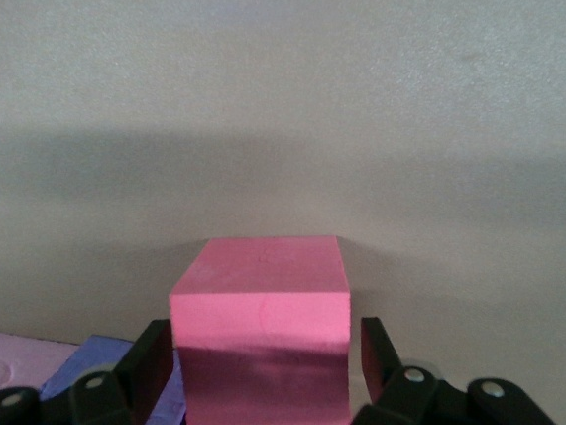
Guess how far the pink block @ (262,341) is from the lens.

~4.8 in.

